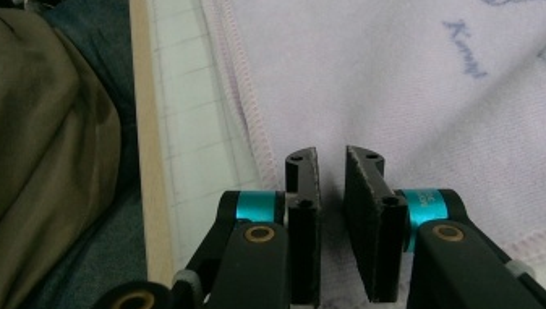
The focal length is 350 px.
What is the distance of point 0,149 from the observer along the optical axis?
0.705 ft

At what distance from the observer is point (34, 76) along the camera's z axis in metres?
0.245

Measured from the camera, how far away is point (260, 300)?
52 mm

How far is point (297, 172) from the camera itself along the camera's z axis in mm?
89

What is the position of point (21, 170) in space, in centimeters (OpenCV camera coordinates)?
(-15.2, 1.0, 22.2)

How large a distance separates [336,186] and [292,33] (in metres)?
0.080

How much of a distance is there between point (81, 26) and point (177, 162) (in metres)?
0.260

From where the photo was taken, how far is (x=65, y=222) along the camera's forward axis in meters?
0.226

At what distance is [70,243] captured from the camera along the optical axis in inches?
8.93

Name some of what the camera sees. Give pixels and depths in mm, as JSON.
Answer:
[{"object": "towel", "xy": [439, 93], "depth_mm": 128}]

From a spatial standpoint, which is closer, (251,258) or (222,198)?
(251,258)

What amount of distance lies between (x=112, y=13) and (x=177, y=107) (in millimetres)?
235

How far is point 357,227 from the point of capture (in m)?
0.087

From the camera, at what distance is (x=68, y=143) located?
24.1cm

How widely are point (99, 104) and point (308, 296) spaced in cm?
25.8

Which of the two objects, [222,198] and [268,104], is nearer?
[222,198]

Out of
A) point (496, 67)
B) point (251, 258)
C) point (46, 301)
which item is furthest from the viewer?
point (46, 301)

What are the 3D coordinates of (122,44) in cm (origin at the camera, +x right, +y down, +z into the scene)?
(-13.0, -9.6, 31.6)
